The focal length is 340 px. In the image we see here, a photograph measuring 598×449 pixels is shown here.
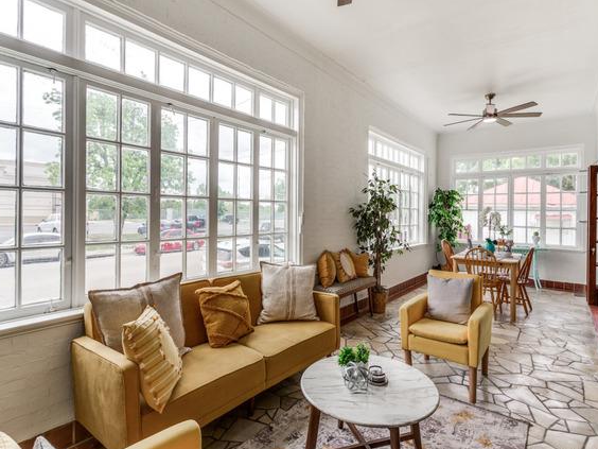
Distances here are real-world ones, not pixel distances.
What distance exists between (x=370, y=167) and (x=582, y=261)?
4319mm

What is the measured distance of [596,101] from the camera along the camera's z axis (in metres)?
5.36

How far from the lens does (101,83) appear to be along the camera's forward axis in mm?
2281

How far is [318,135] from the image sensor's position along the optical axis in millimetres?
4091

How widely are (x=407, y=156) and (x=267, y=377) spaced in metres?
5.35

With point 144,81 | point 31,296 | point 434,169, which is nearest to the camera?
point 31,296

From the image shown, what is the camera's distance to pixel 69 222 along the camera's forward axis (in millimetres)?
2179

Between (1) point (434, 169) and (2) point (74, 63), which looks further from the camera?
(1) point (434, 169)

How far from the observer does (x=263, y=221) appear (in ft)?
11.8

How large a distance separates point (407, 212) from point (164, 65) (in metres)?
5.04

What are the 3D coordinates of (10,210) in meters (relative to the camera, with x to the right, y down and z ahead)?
(-1.65, -0.08, 1.99)

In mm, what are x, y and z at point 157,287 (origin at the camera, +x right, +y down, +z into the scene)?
(-953, 420, 2349)

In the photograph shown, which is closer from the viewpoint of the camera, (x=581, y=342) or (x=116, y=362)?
(x=116, y=362)

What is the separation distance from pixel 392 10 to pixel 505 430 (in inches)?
133

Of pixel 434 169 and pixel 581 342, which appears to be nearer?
pixel 581 342

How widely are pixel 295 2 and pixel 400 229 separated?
422cm

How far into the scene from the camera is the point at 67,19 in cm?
214

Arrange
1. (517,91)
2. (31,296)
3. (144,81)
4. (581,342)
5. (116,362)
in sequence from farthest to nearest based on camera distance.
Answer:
(517,91) > (581,342) > (144,81) > (31,296) > (116,362)

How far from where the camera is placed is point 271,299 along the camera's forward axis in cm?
306

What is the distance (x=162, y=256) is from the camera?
2705 mm

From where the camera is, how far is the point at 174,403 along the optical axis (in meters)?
1.84

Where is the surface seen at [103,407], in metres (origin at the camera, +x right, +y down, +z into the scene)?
(-1.02, 0.95, 1.83)

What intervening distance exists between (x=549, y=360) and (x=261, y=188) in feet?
10.8
